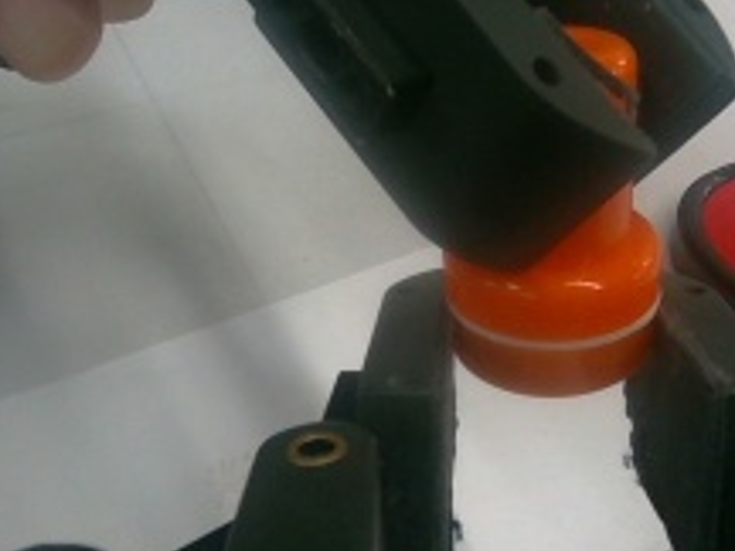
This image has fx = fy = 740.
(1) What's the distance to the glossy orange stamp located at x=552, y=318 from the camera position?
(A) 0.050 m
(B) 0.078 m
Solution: (B)
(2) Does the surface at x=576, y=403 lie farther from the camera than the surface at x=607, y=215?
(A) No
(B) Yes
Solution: (B)
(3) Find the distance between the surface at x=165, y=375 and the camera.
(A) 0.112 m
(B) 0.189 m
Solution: (B)
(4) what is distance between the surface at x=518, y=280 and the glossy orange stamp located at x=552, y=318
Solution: 0.005 m.
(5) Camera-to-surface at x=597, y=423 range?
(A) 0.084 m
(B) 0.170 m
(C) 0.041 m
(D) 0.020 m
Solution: (B)
